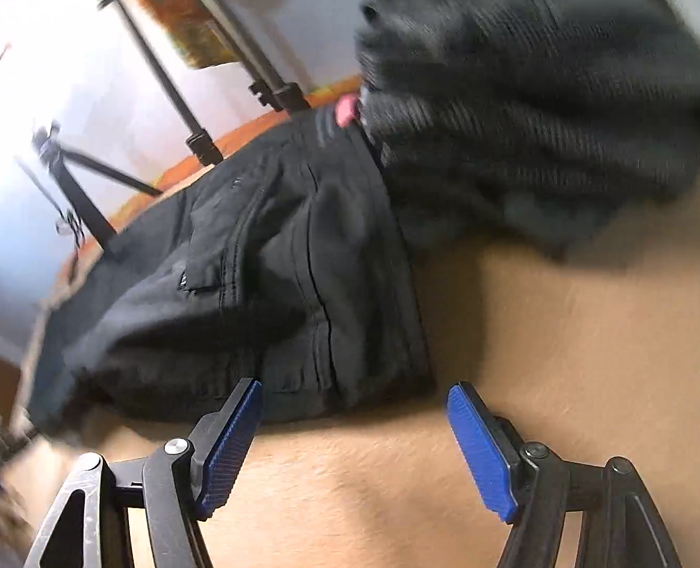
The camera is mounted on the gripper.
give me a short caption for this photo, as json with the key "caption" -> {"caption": "gripper approaching dark clothing on a tan surface"}
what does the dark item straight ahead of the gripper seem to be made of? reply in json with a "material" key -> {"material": "fabric"}
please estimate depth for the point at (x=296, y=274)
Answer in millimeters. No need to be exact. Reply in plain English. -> 133mm, roughly.
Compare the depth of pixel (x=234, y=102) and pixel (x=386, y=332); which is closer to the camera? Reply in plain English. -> It's pixel (x=386, y=332).
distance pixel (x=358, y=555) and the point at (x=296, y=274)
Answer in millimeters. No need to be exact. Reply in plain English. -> About 126mm, straight-line.
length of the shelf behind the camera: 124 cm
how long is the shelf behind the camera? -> the shelf behind the camera is 124 cm long.
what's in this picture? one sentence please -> a gripper with two blue-padded fingers is reaching over a tan surface toward a piece of black clothing with stitched seams, with a heap of dark textured fabric and some black metal legs behind it.
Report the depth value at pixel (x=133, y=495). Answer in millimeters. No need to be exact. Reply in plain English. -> The camera is 54mm from pixel (x=133, y=495).
